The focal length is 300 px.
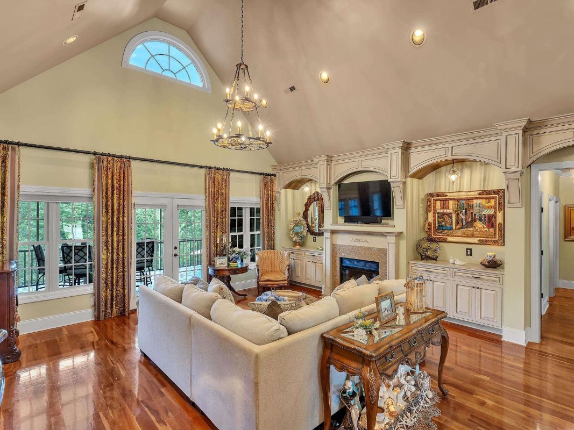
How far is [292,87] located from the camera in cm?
531

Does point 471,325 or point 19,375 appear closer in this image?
point 19,375

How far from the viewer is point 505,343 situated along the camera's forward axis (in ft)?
12.8

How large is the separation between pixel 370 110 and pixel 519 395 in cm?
406

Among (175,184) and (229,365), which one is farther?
(175,184)

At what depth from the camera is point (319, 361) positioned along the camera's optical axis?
2322 mm

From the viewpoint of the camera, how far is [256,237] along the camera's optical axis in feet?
23.6

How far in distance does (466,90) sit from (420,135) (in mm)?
1029

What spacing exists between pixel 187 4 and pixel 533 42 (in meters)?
4.91

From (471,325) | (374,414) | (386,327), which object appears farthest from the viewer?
(471,325)

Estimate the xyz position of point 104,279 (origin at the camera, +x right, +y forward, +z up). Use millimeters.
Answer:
(-2896, 4948, -1033)

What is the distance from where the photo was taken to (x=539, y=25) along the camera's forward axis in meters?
2.94

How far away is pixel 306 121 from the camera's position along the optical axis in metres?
5.79

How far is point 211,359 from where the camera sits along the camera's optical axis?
237 centimetres

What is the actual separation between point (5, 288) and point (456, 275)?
229 inches

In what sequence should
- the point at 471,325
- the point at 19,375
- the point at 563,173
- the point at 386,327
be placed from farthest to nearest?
1. the point at 563,173
2. the point at 471,325
3. the point at 19,375
4. the point at 386,327

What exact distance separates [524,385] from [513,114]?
318cm

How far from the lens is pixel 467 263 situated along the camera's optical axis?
4819 mm

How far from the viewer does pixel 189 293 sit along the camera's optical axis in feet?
9.76

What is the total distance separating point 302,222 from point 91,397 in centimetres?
520

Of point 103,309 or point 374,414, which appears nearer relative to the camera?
point 374,414

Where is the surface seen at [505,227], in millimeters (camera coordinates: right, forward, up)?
(3037, 4085, -175)

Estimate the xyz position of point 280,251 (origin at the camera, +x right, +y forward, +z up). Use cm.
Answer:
(-13, 650, -79)
